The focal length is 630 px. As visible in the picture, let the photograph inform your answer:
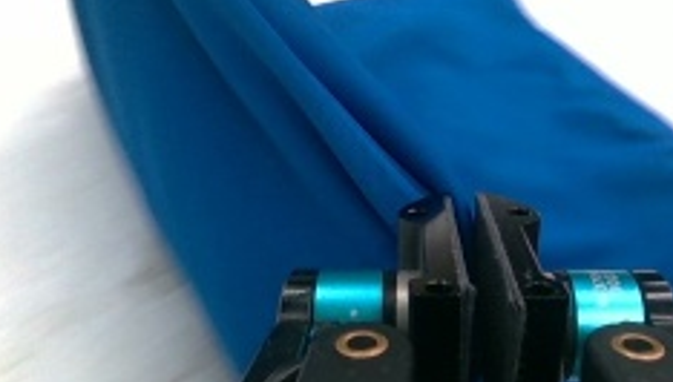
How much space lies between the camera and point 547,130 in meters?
0.28

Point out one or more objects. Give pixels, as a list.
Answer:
- cloth (274,156)

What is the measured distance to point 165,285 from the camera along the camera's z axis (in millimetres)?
190

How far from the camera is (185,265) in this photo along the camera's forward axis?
191 millimetres

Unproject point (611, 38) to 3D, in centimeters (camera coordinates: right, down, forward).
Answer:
(16.2, -9.0, 36.0)

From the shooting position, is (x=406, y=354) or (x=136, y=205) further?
(x=136, y=205)

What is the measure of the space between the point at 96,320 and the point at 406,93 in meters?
0.15

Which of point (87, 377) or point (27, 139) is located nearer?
point (87, 377)

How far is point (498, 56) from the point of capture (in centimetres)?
29.8

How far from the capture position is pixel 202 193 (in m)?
0.18

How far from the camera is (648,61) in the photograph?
35.1 centimetres

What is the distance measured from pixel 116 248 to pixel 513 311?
5.73 inches

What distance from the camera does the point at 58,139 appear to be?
22.1cm

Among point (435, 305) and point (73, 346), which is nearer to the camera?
point (435, 305)

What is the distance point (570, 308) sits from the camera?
0.271 ft

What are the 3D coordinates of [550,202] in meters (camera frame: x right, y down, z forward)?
(0.086, 0.004, 0.243)

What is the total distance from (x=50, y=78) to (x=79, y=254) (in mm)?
81

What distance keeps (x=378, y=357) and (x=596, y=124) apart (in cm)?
24.5
